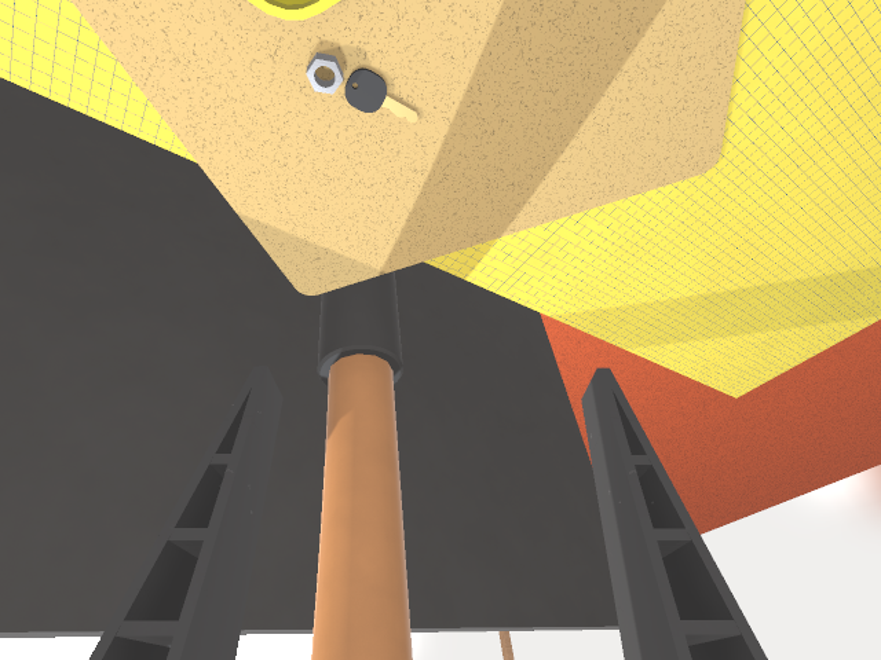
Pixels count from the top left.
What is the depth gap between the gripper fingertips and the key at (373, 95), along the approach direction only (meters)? 0.246
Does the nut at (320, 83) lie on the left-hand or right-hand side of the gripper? left
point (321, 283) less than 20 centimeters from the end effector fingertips No.
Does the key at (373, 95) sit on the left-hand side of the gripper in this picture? Yes.
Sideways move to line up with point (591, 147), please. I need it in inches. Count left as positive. -4.6
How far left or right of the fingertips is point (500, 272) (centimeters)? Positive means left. -5.9
